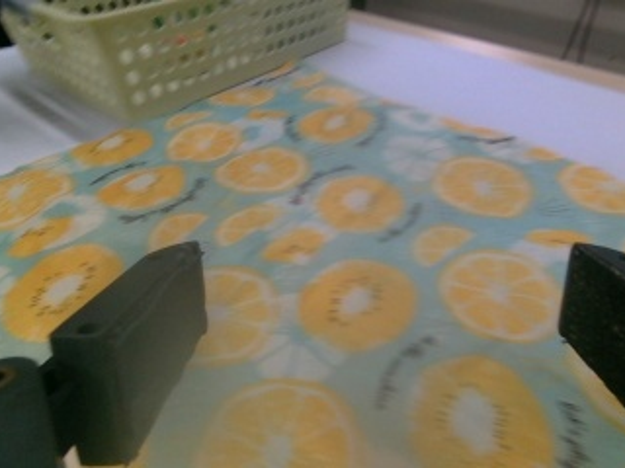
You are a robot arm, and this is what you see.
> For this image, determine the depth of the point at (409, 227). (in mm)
206 millimeters
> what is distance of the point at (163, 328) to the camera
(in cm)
7.5 centimeters
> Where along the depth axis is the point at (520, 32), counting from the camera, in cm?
134.8 centimeters
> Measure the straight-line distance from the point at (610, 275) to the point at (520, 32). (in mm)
1576 millimeters
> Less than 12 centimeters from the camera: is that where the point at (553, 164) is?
Nope
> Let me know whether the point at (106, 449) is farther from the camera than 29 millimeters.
Yep
